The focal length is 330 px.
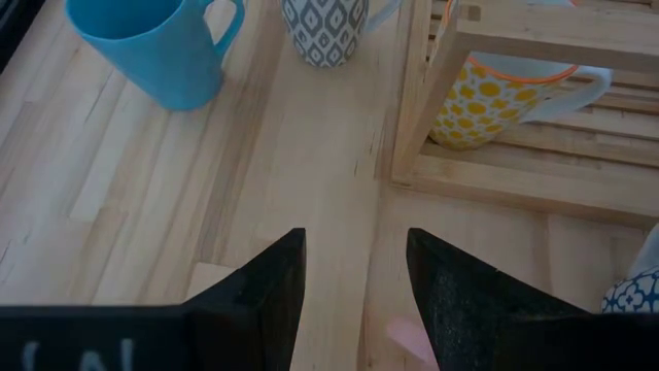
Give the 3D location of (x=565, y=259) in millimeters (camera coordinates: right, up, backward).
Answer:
(183, -55, -258)

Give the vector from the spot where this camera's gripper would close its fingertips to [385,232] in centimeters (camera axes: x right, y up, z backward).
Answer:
(3.3, -1.6, -15.9)

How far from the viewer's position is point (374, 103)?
31.1 cm

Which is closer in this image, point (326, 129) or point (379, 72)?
point (326, 129)

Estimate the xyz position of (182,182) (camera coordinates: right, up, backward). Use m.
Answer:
(-0.129, 0.005, -0.287)

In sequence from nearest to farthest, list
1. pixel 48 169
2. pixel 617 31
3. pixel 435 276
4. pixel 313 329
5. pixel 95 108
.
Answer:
pixel 435 276
pixel 617 31
pixel 313 329
pixel 48 169
pixel 95 108

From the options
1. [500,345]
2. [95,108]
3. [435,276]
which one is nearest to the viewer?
[500,345]

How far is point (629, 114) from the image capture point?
29.9 cm

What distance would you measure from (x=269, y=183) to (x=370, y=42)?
178mm

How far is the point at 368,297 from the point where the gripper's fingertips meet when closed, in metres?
0.156

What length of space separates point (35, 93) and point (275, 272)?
39.0 centimetres

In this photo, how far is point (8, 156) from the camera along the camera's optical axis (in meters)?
0.300

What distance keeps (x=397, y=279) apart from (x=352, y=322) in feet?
0.152

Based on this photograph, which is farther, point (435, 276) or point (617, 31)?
point (617, 31)

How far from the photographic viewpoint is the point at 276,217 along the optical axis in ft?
0.901

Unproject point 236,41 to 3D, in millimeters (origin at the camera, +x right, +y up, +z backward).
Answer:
(-98, 151, -340)

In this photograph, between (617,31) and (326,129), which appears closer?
(617,31)

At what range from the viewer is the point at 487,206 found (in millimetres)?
273

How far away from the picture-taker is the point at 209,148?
0.298 m

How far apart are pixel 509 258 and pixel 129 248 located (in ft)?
0.994

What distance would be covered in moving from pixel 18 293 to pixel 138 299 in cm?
9.6

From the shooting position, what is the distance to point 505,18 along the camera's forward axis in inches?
4.91

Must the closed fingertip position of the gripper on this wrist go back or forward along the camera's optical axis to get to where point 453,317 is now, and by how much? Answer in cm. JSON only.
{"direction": "back", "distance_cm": 3.4}

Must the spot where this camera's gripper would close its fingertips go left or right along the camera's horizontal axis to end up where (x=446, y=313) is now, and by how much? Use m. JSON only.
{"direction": "right", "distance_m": 0.017}

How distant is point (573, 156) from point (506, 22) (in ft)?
0.723

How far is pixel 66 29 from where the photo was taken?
1.150 ft

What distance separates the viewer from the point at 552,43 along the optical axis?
0.120 m
